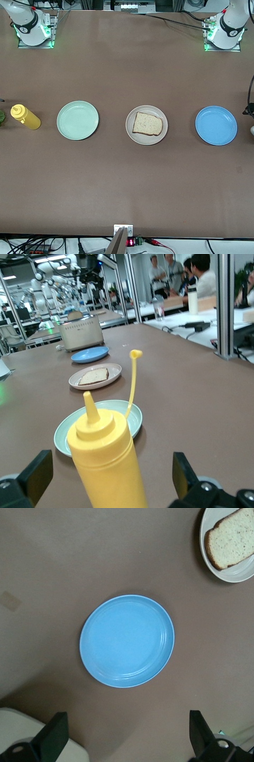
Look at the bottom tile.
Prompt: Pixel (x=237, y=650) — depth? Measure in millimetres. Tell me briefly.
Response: The distance from the camera to pixel (x=237, y=650) is 536 mm.

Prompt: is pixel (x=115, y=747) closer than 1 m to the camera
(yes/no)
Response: yes

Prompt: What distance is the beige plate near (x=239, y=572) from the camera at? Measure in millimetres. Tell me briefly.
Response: The z-distance from the camera to the beige plate near (x=239, y=572) is 461 mm.

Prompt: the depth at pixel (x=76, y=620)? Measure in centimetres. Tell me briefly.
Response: Relative to the camera, pixel (x=76, y=620) sits at a depth of 40.3 cm.

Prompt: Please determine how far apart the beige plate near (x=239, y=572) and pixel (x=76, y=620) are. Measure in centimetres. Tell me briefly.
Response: The estimated distance from pixel (x=76, y=620) to the beige plate near (x=239, y=572) is 38.4 cm.

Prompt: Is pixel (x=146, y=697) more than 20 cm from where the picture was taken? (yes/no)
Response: yes

